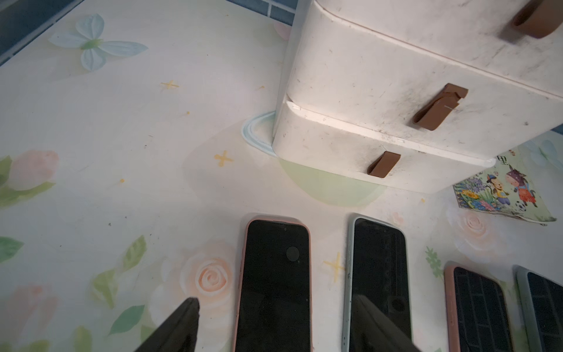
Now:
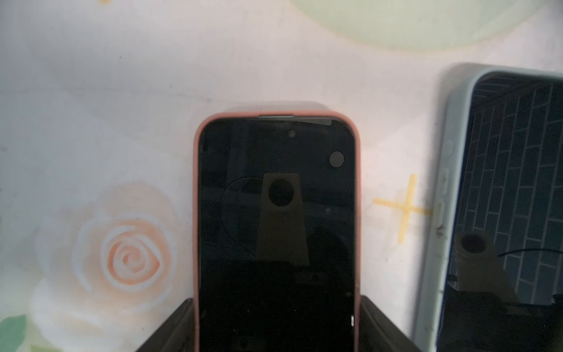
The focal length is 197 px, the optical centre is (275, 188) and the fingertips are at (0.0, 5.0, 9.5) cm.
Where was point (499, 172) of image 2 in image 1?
[365, 253]
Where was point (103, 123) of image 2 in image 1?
[211, 212]
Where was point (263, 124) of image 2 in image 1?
[274, 224]
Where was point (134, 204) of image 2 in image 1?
[218, 250]
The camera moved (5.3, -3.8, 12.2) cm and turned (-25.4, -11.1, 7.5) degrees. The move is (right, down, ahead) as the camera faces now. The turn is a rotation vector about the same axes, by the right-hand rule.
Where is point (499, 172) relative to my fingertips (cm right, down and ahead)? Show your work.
Match in image 1: (365, 253)
Lens distortion: small
Corrected for the turn = (365, 253) rotated by (25.4, 11.1, -7.5) degrees = (415, 150)
Parallax in x = 415 - 499 = -84 px
Pixels from centre = 415 - 275 = 140 px
Depth = (focal length · move right - pixels from centre · move ahead) / parallax = (197 · 5.3 - 140 · 12.2) / (-84) = (1044.1 - 1708) / (-84) = -663.9 / (-84) = 7.9 cm
Right of the camera = (x - centre x) · depth / focal length = (499 - 275) · 7.9 / 197 = 9.0 cm
Down from the camera = (y - centre y) · depth / focal length = (172 - 188) · 7.9 / 197 = -0.6 cm
Offset = (right, down, depth) - fingertips = (9.0, -0.6, 7.9) - (0.0, 5.0, 9.5) = (9.0, -5.6, -1.6) cm
If I closed now, would that point be between the fingertips? no
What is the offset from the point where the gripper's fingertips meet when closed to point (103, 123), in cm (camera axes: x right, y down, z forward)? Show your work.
Match in image 1: (211, 212)
Lens distortion: small
Corrected for the turn = (211, 212) rotated by (25.4, 11.1, -7.5) degrees = (248, 129)
Parallax in x = 248 - 103 = 145 px
Pixels from centre = 248 - 275 = -27 px
Depth = (focal length · move right - pixels from centre · move ahead) / parallax = (197 · 5.3 - (-27) · 12.2) / 145 = (1044.1 - (-329.4)) / 145 = 1373.5 / 145 = 9.5 cm
Right of the camera ≈ -8.2 cm
Down from the camera ≈ -2.9 cm
Offset = (right, down, depth) - fingertips = (-8.2, -2.9, 9.5) - (0.0, 5.0, 9.5) = (-8.2, -7.9, 0.0) cm
If I closed now, would that point be between the fingertips? no
